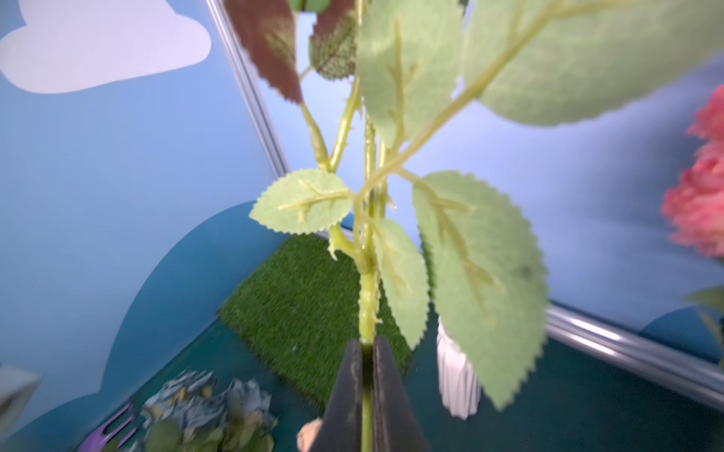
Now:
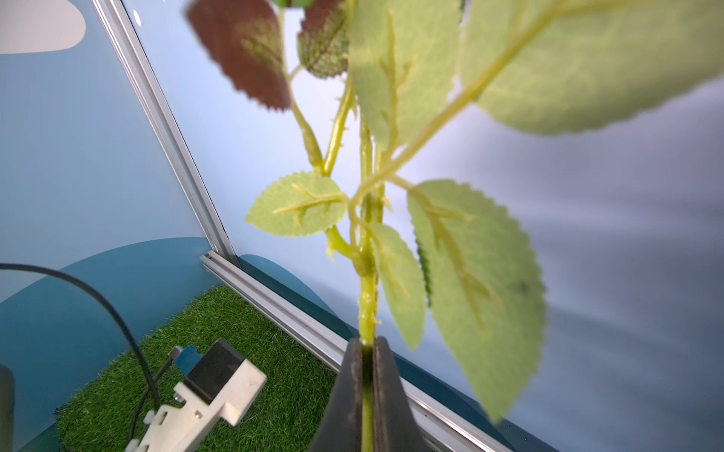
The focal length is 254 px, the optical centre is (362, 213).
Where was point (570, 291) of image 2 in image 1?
[557, 203]
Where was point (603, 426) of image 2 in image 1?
[571, 274]
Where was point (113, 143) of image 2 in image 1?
[230, 129]
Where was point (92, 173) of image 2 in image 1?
[219, 152]
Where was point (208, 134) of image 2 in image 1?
[302, 119]
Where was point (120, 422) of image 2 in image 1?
[264, 315]
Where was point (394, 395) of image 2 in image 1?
on the gripper
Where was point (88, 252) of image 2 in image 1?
[221, 209]
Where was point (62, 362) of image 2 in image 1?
[215, 282]
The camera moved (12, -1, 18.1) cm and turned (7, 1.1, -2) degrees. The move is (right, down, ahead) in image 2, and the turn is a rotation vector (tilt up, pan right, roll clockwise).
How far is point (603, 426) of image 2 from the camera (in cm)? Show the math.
In image 1: (571, 274)
Lens distortion: small, but non-square pixels can throw off triangulation
Estimated depth ~ 20.0 cm
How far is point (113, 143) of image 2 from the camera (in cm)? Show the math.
In image 1: (230, 129)
Lens distortion: small
With the camera's turn undone = (230, 129) rotated by (-7, -1.1, 2) degrees = (231, 157)
Shift in x = 231 - 113 = 118 px
Pixels from centre = 231 - 362 = -131 px
Depth = (focal length * move right - pixels from centre * move ahead) / shift = (254 * 12 - (-131) * 18.1) / 118 = (3048 - (-2371.1)) / 118 = 5419.1 / 118 = 45.9 cm
